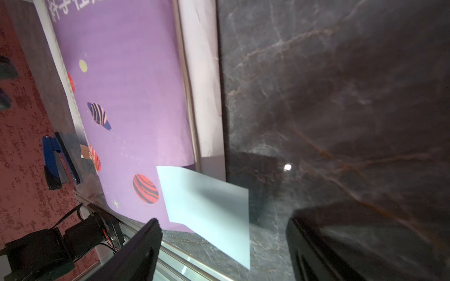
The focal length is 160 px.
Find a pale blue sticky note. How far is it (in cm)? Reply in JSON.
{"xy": [200, 193], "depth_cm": 12.9}
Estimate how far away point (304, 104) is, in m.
0.078
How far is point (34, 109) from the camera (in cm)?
52.5
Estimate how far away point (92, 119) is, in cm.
15.2
